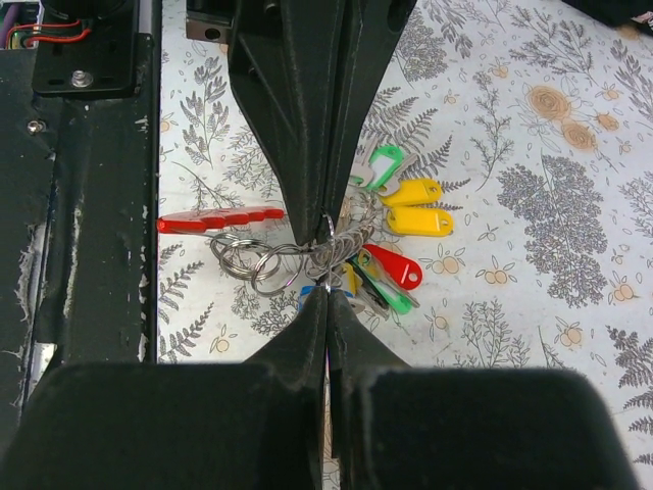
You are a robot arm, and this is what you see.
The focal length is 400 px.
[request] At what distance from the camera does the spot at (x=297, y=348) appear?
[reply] Approx. 9 centimeters.
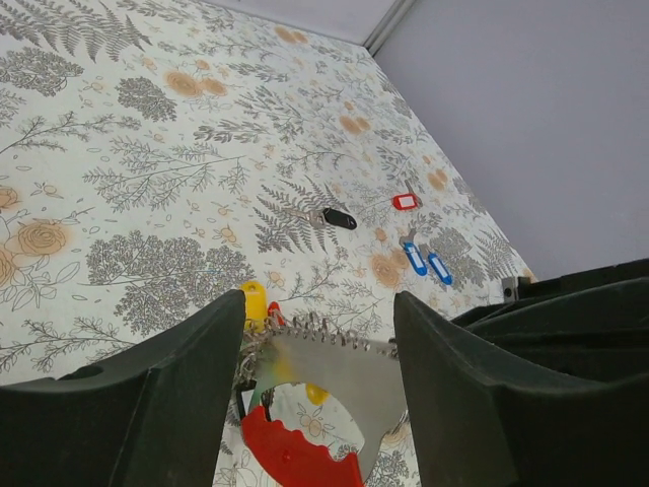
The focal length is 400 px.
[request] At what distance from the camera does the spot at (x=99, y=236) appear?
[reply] Approx. 29 centimeters.
